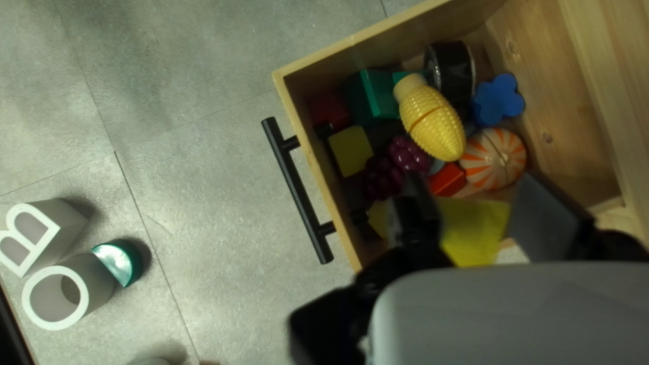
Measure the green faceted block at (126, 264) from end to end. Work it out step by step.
Physical span ≈ 4.8 cm
Endpoints: (107, 242), (139, 278)
Span in the image = √((139 − 107)² + (278 − 242)²) = 48 px
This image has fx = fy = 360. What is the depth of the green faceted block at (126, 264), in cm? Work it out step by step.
Distance = focal length × physical span ÷ span in the image = 360 × 4.8 ÷ 48 = 36.0 cm
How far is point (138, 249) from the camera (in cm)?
38.1
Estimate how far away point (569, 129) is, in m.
0.26
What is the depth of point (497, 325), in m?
0.07
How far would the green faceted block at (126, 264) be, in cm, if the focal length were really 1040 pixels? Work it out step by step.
Distance = focal length × physical span ÷ span in the image = 1040 × 4.8 ÷ 48 = 104.0 cm
